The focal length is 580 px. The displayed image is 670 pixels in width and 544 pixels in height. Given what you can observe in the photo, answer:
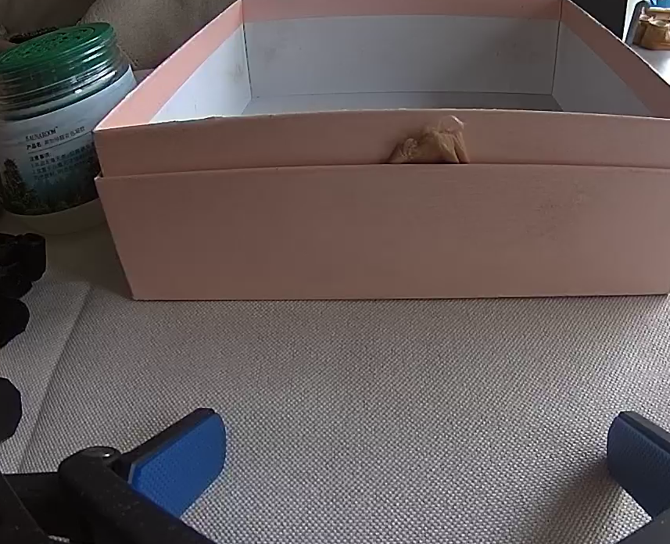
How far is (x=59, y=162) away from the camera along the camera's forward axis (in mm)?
224

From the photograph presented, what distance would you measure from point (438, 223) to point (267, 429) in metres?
0.079

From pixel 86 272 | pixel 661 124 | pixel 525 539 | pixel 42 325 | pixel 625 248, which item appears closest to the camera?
pixel 525 539

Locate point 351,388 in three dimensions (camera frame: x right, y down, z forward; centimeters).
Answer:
(0.4, 3.4, 16.7)

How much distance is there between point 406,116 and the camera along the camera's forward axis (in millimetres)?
158

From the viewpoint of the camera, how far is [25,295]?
21.6 centimetres

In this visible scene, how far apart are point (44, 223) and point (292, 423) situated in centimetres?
15.5

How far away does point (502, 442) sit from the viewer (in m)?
0.147

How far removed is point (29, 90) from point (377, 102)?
0.195m

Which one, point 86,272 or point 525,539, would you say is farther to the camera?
point 86,272

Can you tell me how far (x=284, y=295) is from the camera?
198 millimetres

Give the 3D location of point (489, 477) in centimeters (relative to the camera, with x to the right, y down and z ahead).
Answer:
(3.9, 5.3, 13.9)

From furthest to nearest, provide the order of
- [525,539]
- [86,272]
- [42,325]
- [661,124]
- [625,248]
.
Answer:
1. [86,272]
2. [42,325]
3. [625,248]
4. [661,124]
5. [525,539]

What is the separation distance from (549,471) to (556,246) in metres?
0.073

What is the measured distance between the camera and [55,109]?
215 mm

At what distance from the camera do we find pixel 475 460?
143 millimetres

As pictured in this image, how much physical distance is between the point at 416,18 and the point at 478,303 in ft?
0.651

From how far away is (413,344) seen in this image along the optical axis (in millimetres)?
179

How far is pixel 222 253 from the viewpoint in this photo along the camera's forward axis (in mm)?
189

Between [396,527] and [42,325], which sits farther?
[42,325]

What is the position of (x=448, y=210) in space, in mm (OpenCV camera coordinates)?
(34, -18, 171)

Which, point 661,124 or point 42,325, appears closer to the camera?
point 661,124

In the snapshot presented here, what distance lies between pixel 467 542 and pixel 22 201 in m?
0.221
